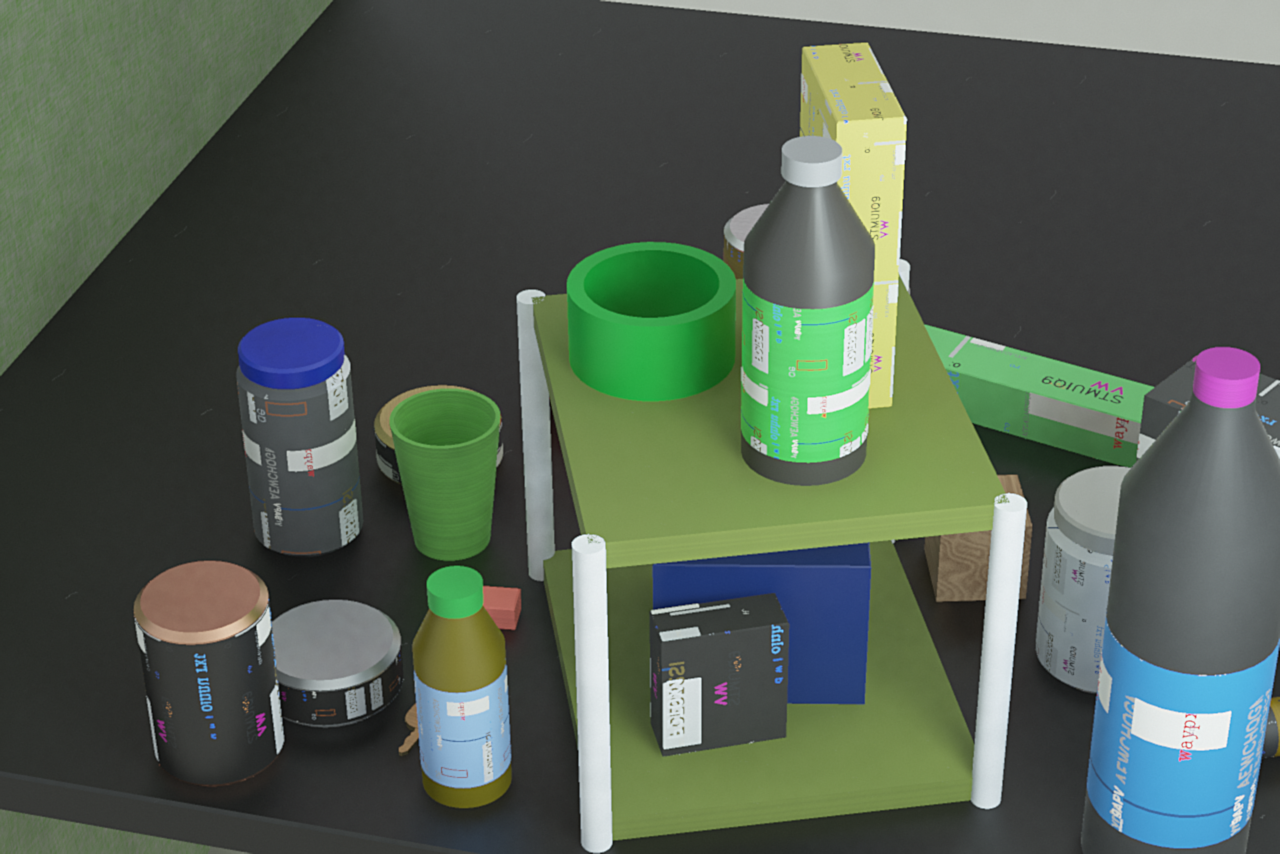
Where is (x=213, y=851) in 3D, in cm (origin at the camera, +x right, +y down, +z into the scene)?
(-39.3, 39.1, 232.9)

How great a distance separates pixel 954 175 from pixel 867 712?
0.708 metres

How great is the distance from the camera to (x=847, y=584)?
1416mm

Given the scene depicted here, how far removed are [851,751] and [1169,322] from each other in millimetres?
564

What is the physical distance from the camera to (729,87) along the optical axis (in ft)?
7.191

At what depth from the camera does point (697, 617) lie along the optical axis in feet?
4.590

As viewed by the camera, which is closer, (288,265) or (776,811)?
(776,811)

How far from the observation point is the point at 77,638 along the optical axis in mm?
1550

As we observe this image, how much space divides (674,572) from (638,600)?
138 millimetres

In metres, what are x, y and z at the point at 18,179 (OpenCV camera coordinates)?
(-0.441, -0.176, 1.796)

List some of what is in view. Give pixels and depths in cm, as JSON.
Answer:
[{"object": "jar", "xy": [299, 437], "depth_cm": 156.2}, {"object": "bottle", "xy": [807, 325], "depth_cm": 127.0}]

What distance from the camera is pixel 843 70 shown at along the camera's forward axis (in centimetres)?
133.8

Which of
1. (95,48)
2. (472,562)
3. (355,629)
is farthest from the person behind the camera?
(95,48)

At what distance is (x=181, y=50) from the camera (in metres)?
2.040

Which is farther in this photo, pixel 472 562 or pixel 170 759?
pixel 472 562

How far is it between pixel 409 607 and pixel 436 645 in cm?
21.1

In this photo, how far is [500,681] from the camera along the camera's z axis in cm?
138.5

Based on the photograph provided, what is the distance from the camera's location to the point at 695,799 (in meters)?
1.396
